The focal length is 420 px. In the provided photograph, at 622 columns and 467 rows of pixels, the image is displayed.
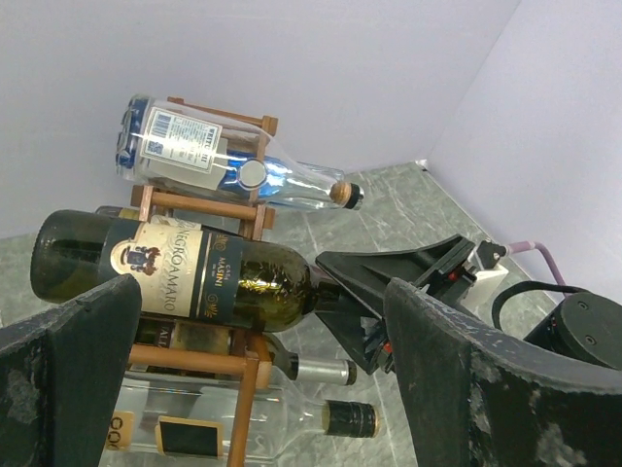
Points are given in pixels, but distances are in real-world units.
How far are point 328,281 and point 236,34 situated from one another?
0.370 m

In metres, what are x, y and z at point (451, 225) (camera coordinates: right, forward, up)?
(0.275, 0.850, 0.016)

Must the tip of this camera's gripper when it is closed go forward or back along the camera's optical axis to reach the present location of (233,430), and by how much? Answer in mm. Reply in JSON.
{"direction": "forward", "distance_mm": 141}

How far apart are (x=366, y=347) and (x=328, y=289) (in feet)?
0.207

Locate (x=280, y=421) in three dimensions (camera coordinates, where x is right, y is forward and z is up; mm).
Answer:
(-24, 328, -149)

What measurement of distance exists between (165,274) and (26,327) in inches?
8.38

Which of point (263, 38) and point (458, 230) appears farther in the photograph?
point (458, 230)

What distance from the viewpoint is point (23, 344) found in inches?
3.03

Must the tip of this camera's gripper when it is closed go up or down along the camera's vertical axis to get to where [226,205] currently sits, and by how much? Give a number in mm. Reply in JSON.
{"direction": "up", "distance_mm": 44}

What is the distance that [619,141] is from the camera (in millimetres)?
697

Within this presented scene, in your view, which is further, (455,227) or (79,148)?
(455,227)

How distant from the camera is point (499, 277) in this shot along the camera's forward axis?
15.58 inches

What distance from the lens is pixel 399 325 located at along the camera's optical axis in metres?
0.133

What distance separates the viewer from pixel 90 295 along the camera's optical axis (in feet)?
0.366

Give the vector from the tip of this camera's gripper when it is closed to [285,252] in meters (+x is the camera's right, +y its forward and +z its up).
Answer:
(-0.004, 0.198, 0.003)

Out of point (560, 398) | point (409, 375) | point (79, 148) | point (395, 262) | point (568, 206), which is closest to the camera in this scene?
point (560, 398)

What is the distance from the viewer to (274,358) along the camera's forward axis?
0.440 m

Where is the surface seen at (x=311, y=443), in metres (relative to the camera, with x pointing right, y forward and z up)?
(0.000, 0.488, -0.245)

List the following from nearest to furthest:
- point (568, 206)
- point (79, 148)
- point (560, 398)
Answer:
point (560, 398)
point (79, 148)
point (568, 206)

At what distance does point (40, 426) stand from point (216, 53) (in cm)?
54.3

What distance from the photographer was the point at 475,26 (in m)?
0.764

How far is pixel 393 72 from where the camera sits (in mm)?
738

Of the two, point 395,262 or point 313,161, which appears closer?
point 395,262

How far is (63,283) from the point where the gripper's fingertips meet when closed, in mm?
210

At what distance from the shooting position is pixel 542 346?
277 mm

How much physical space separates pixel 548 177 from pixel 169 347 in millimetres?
752
